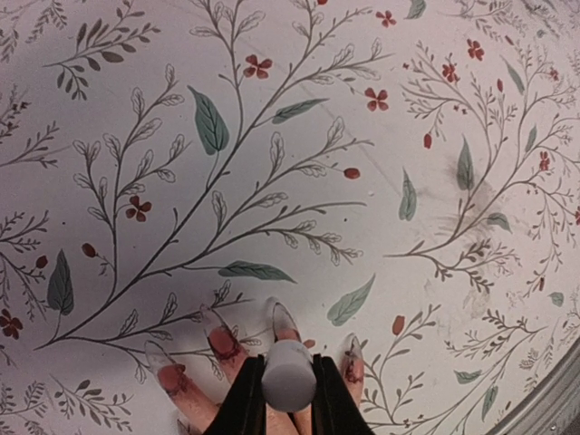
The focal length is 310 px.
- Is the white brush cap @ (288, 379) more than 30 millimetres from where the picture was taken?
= yes
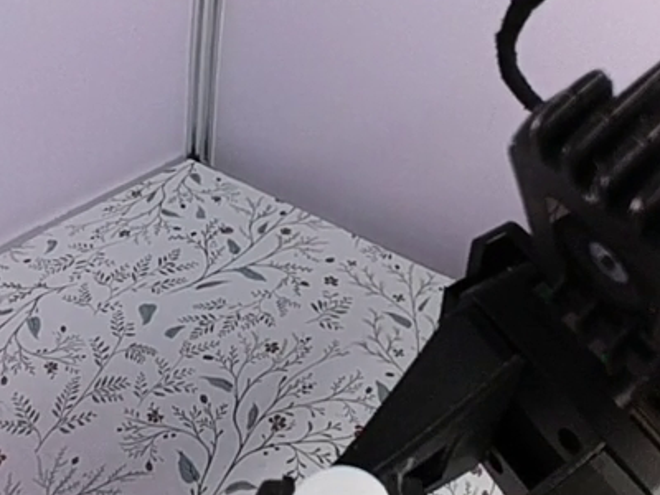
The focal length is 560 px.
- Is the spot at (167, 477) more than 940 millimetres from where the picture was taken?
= no
